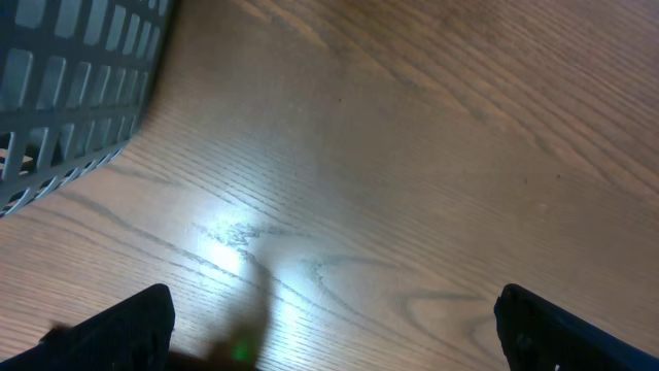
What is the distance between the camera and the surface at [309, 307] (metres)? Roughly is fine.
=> Close to 0.39 m.
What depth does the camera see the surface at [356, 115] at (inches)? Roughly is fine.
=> That's 13 in.
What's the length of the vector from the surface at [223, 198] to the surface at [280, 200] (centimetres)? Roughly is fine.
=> It's about 6 cm.
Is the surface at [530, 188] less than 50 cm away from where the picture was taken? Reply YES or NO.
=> YES
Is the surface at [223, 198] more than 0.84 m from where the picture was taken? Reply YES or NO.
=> NO
